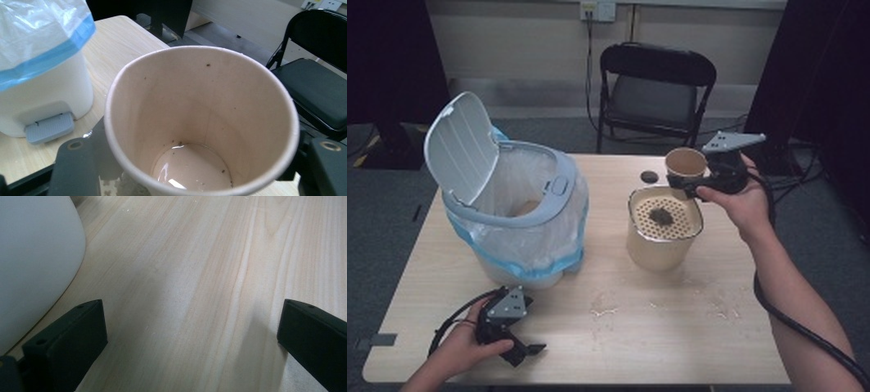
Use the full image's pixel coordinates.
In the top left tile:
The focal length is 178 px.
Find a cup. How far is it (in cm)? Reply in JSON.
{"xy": [196, 106], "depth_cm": 14.4}
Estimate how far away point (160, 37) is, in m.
1.807
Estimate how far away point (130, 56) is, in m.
0.494
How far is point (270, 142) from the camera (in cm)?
8.2
